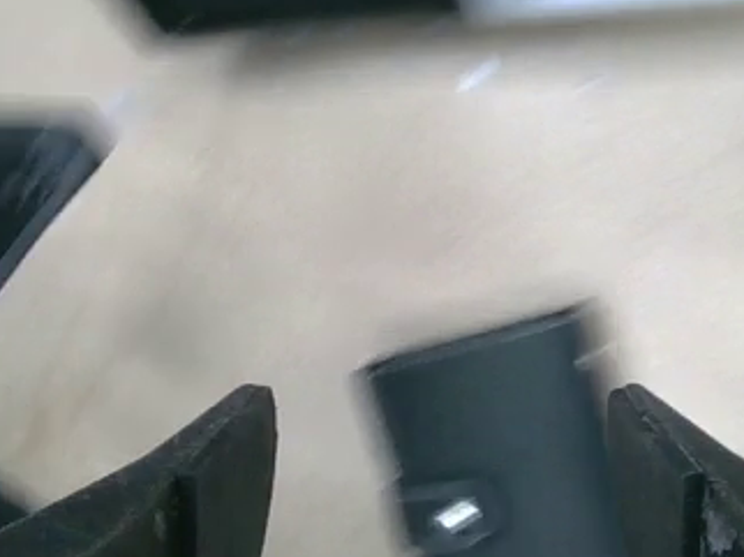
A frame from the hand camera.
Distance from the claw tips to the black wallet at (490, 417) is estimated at 125 mm.
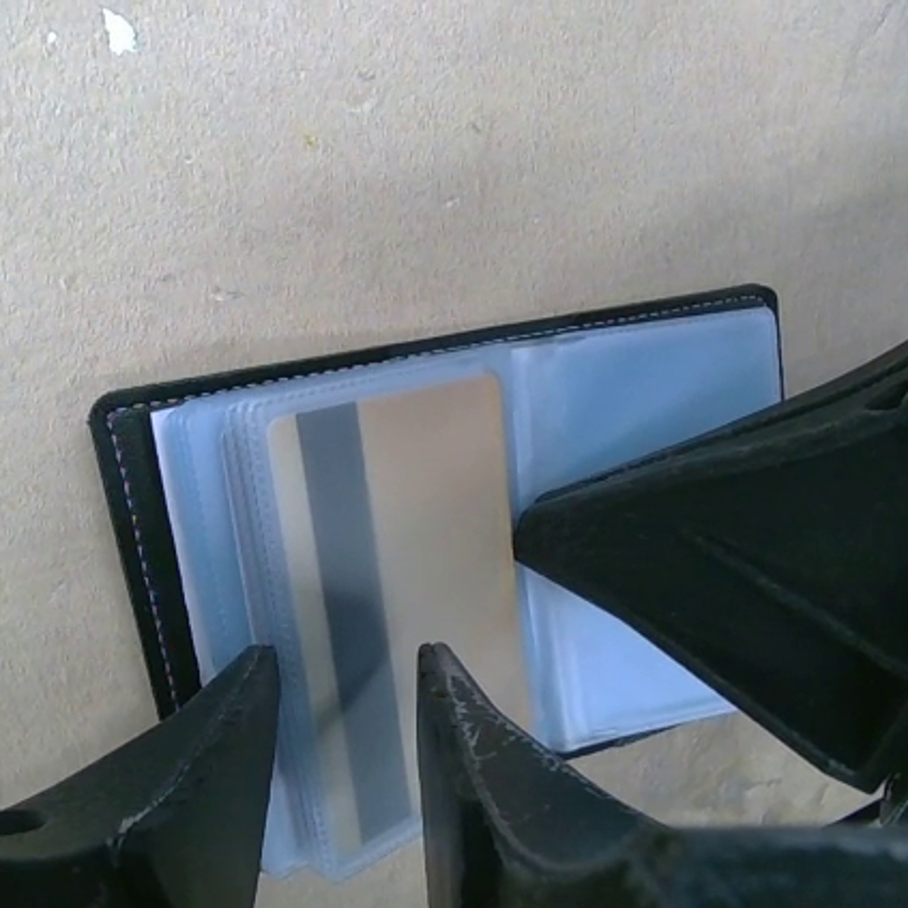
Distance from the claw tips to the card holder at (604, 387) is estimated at 83 mm.
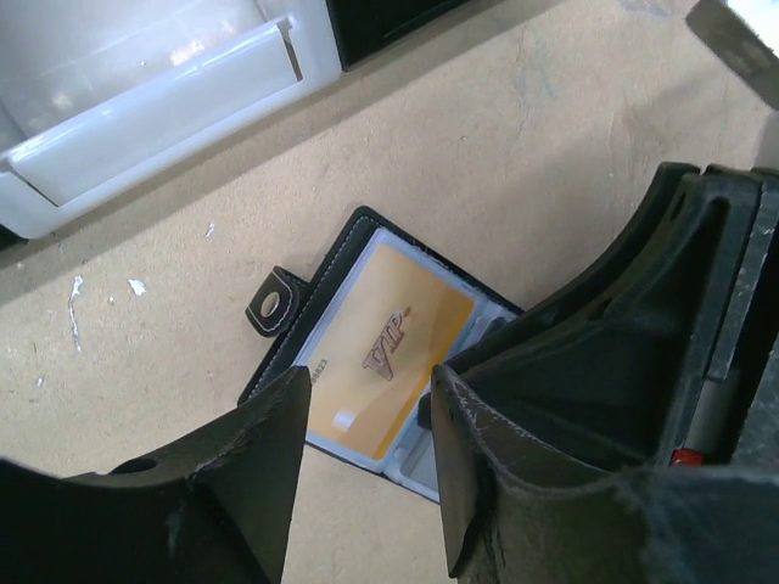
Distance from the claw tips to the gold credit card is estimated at 68 mm.
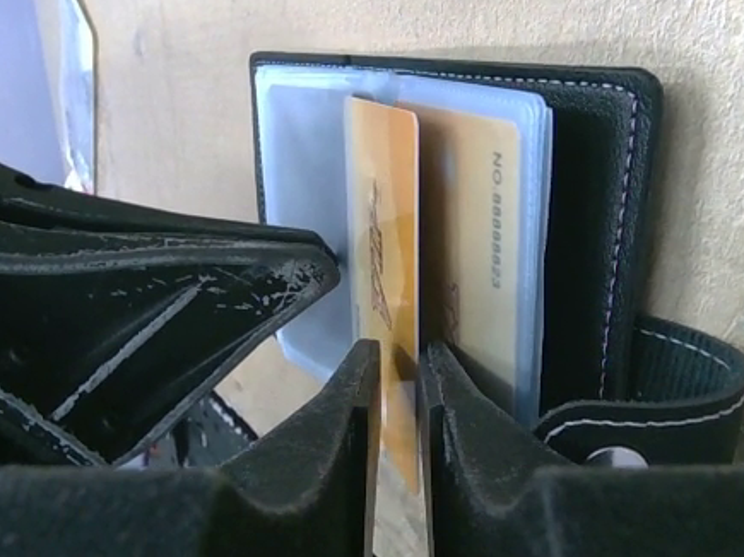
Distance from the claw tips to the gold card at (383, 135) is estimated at 48 mm.
